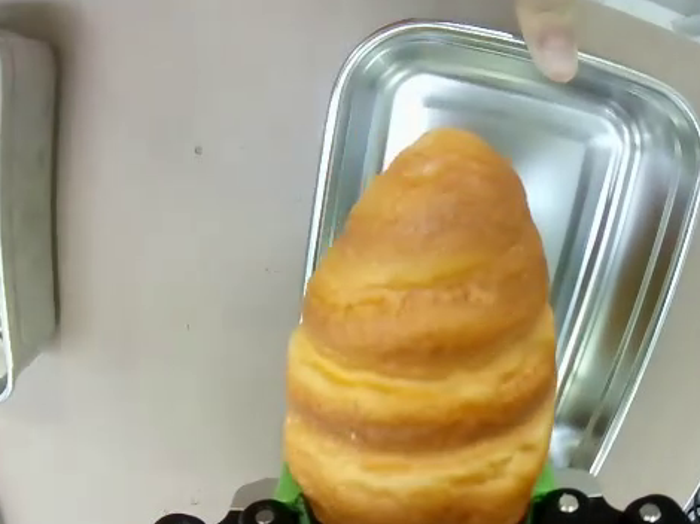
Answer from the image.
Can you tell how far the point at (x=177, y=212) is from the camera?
23.9cm, roughly.
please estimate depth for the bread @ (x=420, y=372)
Close to 9.1cm.
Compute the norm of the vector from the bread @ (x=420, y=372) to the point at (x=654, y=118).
The distance is about 14.3cm.
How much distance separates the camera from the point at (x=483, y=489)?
Somewhere near 9.4cm.
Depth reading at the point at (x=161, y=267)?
Maybe 24.9cm.
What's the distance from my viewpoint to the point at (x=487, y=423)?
The depth is 9.2cm.
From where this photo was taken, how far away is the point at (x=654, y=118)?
Depth: 16.8cm.
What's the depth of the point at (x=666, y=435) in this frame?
The point at (x=666, y=435) sits about 24.5cm away.
